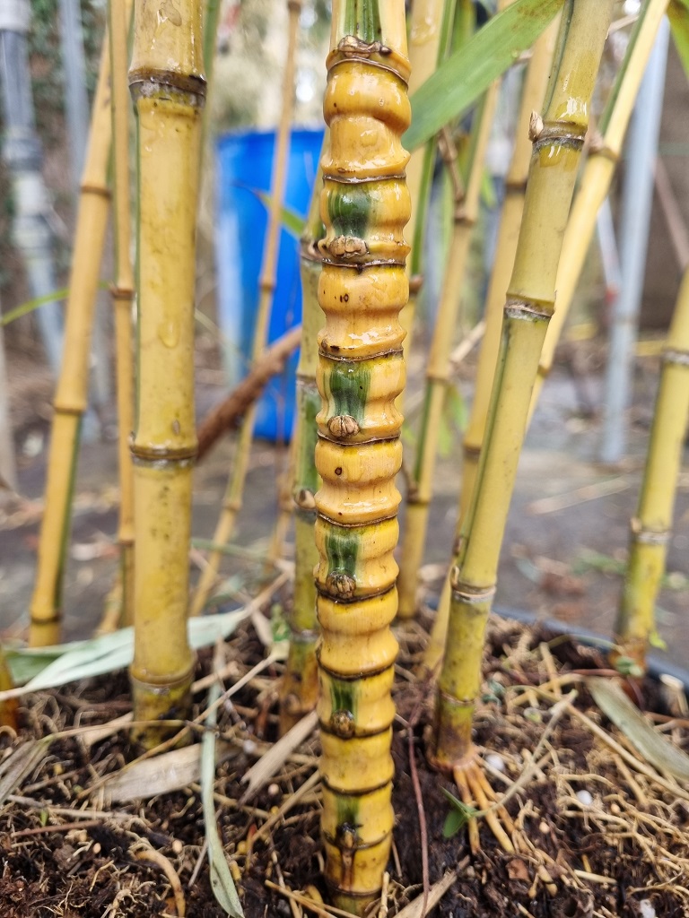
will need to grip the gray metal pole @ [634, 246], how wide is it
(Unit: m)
roughly 0.05 m
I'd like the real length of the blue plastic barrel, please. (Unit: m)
roughly 0.77 m
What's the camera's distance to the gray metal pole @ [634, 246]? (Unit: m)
roughly 1.93 m
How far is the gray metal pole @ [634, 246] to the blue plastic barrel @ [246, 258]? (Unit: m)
roughly 0.95 m
